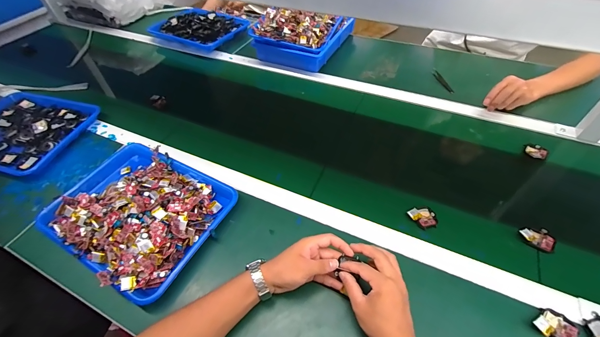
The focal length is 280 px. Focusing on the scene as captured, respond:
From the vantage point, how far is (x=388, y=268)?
0.399 metres

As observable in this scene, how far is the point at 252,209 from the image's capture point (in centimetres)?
55.6

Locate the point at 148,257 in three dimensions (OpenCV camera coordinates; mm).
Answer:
(-252, 149, 469)

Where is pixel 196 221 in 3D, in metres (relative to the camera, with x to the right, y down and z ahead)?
(-0.196, 0.101, 0.533)

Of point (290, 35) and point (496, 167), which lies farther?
point (496, 167)

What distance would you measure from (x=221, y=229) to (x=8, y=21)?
1747 mm

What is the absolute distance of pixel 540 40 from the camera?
0.801 feet

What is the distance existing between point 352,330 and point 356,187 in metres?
0.264

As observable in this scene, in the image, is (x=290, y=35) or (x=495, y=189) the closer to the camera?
(x=290, y=35)

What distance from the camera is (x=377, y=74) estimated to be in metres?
0.838

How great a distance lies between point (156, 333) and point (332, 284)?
25.7 centimetres

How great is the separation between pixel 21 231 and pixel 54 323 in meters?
0.225

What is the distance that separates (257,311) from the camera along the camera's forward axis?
44.1 cm

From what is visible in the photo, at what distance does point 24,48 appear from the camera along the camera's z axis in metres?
1.072

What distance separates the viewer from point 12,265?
646 millimetres

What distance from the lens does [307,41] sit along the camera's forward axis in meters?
0.825

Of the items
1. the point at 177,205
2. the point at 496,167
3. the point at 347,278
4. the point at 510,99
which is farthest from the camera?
the point at 496,167

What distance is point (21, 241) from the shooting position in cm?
55.6

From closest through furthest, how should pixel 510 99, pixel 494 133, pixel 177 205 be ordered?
1. pixel 177 205
2. pixel 510 99
3. pixel 494 133

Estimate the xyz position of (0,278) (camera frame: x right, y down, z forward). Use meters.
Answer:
(-0.654, 0.239, 0.615)

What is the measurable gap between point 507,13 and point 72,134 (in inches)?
34.46

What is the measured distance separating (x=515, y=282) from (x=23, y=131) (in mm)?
1115

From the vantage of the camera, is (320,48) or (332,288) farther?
(320,48)
